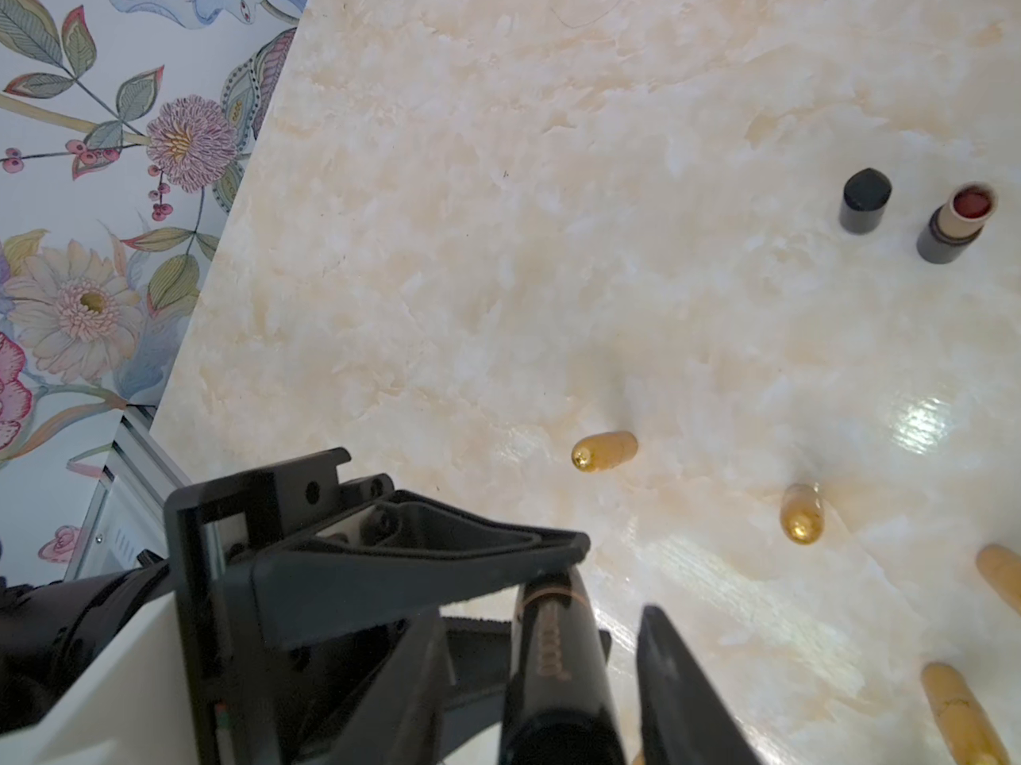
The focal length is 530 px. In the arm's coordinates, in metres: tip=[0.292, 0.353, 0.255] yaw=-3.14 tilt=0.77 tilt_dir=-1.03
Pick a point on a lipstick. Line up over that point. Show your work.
Lipstick: pixel (956, 224)
Where the gripper would land: (542, 645)
Offset right in the picture ≈ 0.107 m
Offset up in the picture ≈ 0.121 m
Picture right, in the arm's axes = (cos(yaw), sin(yaw)) = (cos(-3.14), sin(-3.14)) = (-1.000, -0.002)
Picture up, in the arm's axes = (-sin(yaw), cos(yaw)) = (0.002, -1.000)
Move = offset right × picture right + offset up × picture up = 0.107 × (-1.000, -0.002) + 0.121 × (0.002, -1.000) = (-0.107, -0.121) m
Target = tip + move = (0.292, 0.353) + (-0.107, -0.121) = (0.185, 0.232) m
Distance to move = √((-0.107)² + (-0.121)²) = 0.162 m
Lined up to begin with (within 0.02 m)? 0.162 ≥ 0.02, so no
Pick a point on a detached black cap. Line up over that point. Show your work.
Detached black cap: pixel (866, 190)
Where the gripper would land: (542, 645)
Offset right in the picture ≈ 0.076 m
Offset up in the picture ≈ 0.146 m
Picture right, in the arm's axes = (cos(yaw), sin(yaw)) = (cos(-3.14), sin(-3.14)) = (-1.000, -0.002)
Picture up, in the arm's axes = (-sin(yaw), cos(yaw)) = (0.002, -1.000)
Move = offset right × picture right + offset up × picture up = 0.076 × (-1.000, -0.002) + 0.146 × (0.002, -1.000) = (-0.076, -0.146) m
Target = tip + move = (0.292, 0.353) + (-0.076, -0.146) = (0.216, 0.207) m
Distance to move = √((-0.076)² + (-0.146)²) = 0.165 m
Lined up to begin with (within 0.02 m)? 0.165 ≥ 0.02, so no
